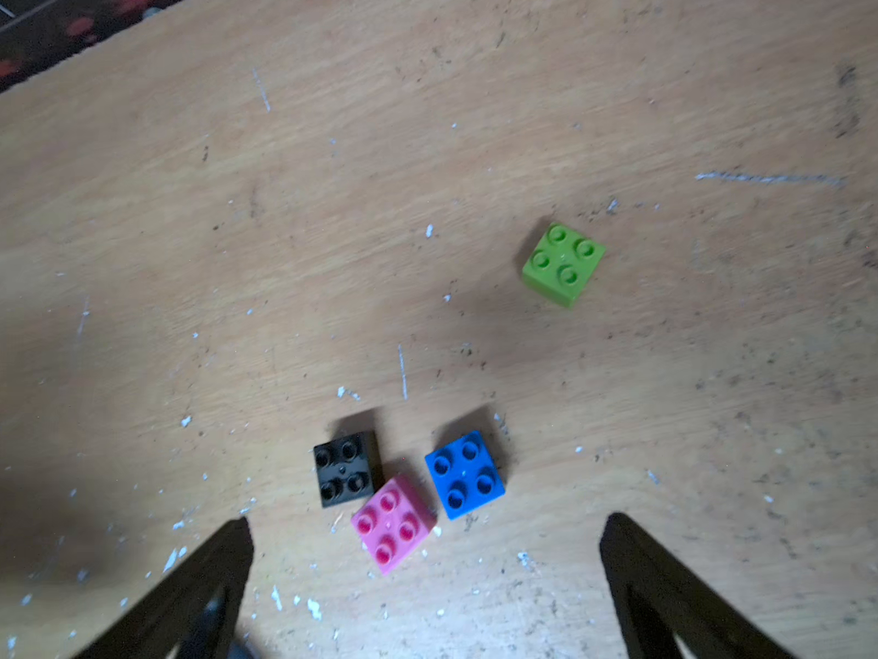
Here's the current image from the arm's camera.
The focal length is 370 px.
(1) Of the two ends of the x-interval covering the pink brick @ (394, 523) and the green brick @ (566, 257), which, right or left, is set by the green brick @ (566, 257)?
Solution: Right.
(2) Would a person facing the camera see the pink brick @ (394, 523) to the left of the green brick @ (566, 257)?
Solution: No.
